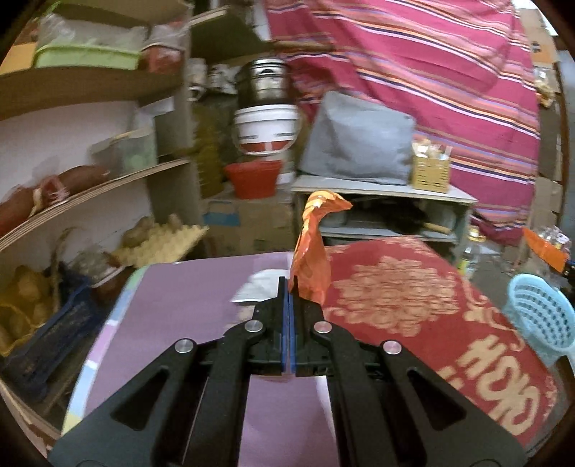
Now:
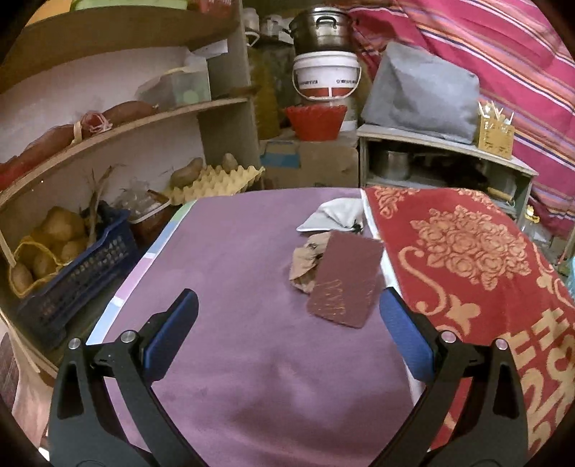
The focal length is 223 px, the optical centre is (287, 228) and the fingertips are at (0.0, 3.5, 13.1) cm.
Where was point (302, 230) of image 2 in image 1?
[235, 301]
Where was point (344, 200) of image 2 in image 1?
[270, 272]
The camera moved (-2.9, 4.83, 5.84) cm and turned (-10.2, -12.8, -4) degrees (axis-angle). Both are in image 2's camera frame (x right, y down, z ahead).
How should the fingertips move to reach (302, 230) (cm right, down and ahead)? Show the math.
Match in image 1: (235, 301)
Lens distortion: too large to triangulate
Depth by eye ≈ 31.2 cm
Right of the camera = (x − centre x) × depth ÷ focal length = (302 − 287) × 31.2 ÷ 223 = 2.1 cm
Down from the camera = (y − centre y) × depth ÷ focal length = (230 − 228) × 31.2 ÷ 223 = 0.3 cm
From the fingertips = (right, down, depth) − fingertips = (2.1, 0.3, 31.2) − (0.0, 3.5, 13.1) = (2.1, -3.2, 18.1) cm
Between the fingers? no
